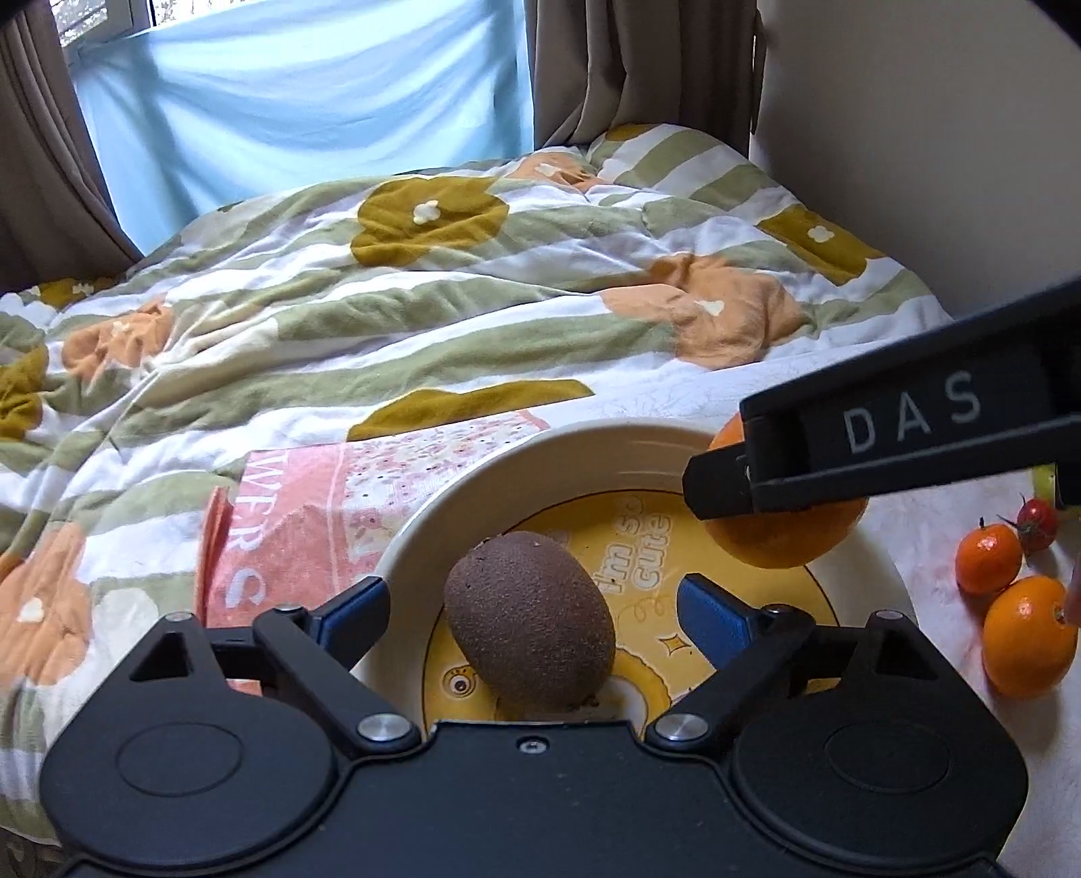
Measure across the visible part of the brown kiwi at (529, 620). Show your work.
Actual size: about 6.1 cm
Edge pixels: (480, 543), (584, 705)
Apparent size = sqrt((584 - 480)^2 + (705 - 543)^2) = 193 px
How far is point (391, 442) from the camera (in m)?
0.286
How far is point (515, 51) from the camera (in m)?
0.973
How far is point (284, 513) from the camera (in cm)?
22.3
